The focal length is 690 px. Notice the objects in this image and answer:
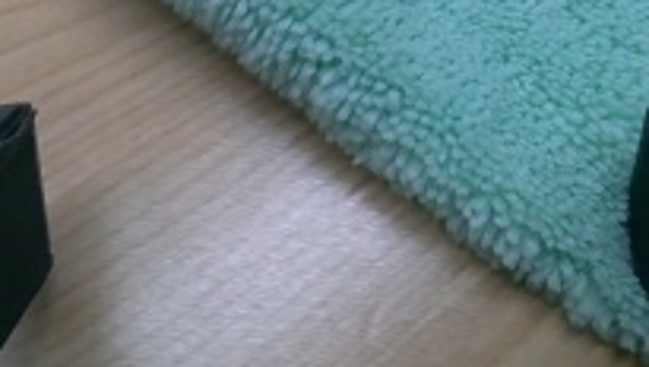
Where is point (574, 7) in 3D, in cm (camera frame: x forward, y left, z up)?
(10.6, -3.8, 2.7)

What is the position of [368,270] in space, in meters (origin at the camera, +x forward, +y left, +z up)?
(0.102, -0.006, -0.013)

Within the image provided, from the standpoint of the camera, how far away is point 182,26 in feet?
0.386

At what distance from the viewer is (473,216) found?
0.093 m

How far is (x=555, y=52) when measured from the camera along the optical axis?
10.2 cm

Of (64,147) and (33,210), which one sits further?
(64,147)

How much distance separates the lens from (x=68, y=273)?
0.101m

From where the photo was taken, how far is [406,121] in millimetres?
95

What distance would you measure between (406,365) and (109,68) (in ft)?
0.222

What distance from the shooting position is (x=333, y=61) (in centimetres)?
9.6

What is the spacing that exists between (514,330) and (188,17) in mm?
72

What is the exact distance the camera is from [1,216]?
0.077m

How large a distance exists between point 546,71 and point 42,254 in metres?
0.077

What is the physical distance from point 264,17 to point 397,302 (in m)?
0.045

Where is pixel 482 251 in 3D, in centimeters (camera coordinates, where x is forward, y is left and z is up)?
(9.5, -2.1, -0.9)

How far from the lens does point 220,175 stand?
107 mm

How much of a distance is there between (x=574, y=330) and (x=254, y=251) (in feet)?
0.149

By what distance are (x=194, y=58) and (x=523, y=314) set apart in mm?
66

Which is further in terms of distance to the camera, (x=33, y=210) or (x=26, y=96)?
(x=26, y=96)

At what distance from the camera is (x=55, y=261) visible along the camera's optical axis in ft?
0.332

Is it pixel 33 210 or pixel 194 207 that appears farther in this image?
pixel 194 207
